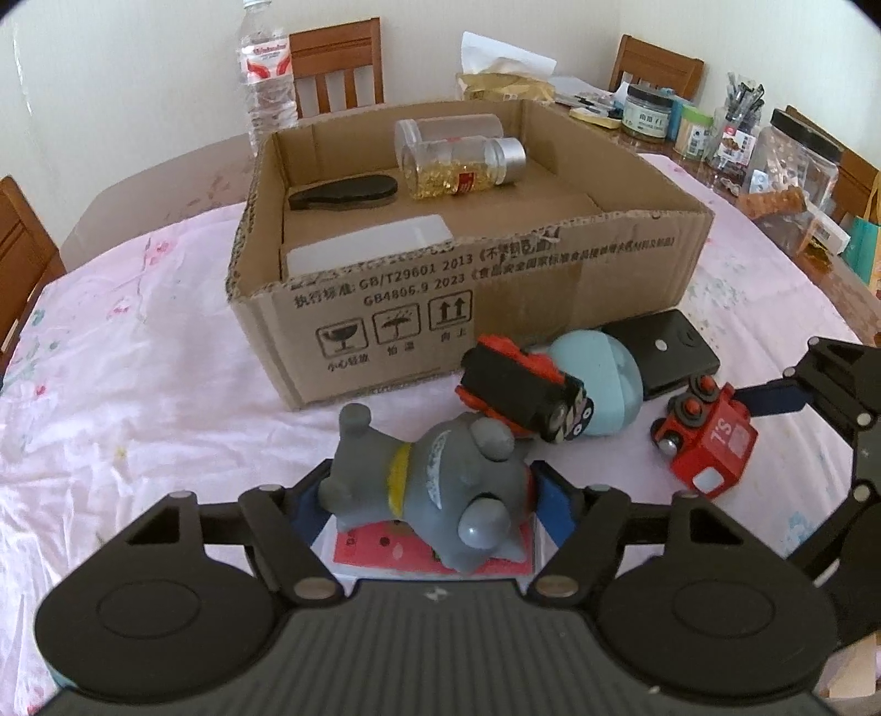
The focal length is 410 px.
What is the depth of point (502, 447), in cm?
12.5
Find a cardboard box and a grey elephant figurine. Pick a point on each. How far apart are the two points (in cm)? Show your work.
Cardboard box: at (594, 239), depth: about 16.7 cm
Grey elephant figurine: at (460, 486), depth: about 11.7 cm
Gap across the image: about 11.2 cm
Depth gap = 16.7 - 11.7 = 5.0 cm
Straight-line distance = sqrt(gap across the image^2 + depth gap^2) = sqrt(11.2^2 + 5.0^2) = 12.3 cm
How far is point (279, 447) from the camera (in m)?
0.18
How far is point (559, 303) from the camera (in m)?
0.19
